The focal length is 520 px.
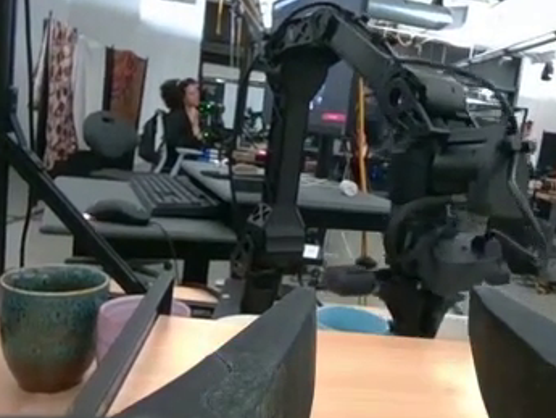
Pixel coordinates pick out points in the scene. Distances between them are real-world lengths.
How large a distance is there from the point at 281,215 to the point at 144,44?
473.1 centimetres

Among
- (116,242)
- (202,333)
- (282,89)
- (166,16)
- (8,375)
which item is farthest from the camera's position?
(166,16)

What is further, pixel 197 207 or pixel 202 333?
pixel 197 207

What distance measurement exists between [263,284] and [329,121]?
1.825 ft

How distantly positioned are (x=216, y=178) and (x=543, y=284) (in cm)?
342.7

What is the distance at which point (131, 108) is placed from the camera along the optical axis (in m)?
4.456

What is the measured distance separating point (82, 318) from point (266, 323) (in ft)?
1.616

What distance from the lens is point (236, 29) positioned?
4.902 metres

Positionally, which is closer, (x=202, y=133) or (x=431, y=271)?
(x=431, y=271)

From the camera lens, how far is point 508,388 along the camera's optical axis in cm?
8.1

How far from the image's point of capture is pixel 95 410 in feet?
0.736

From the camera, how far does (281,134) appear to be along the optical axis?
0.695 metres

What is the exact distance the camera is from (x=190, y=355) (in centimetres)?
35.1

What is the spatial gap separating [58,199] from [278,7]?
999mm

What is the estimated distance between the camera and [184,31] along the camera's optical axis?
5017 mm

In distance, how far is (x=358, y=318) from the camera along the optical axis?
0.530 m

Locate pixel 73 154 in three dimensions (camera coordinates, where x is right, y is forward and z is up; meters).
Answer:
(-1.381, 3.802, 0.374)

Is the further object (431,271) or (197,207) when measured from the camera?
(197,207)

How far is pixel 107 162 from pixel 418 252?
3.542m

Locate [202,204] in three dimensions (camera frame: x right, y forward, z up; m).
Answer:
(-0.163, 1.197, 0.010)

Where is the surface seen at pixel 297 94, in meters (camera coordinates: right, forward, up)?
(0.027, 0.682, 0.148)

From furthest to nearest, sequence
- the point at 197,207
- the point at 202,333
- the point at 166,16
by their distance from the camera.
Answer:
the point at 166,16 → the point at 197,207 → the point at 202,333

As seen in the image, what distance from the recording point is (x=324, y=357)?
0.375 m
